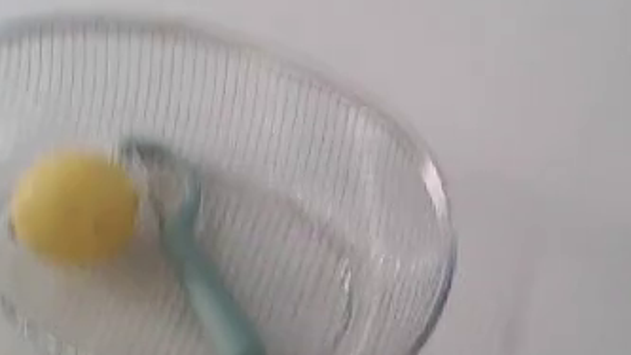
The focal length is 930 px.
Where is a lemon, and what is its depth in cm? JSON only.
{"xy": [76, 198], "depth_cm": 47.5}
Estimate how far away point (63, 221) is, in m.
0.475
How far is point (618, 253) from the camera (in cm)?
51.7
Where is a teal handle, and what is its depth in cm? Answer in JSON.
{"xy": [228, 327], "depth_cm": 48.2}
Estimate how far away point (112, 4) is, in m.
0.618
